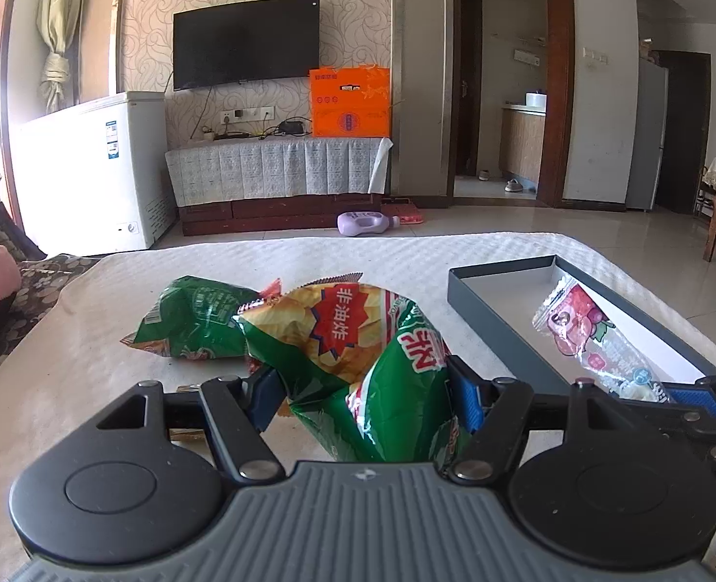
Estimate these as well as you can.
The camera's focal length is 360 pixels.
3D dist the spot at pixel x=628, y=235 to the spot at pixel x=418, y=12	7 ft
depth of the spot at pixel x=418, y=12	6 ft
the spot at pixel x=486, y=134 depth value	11 ft
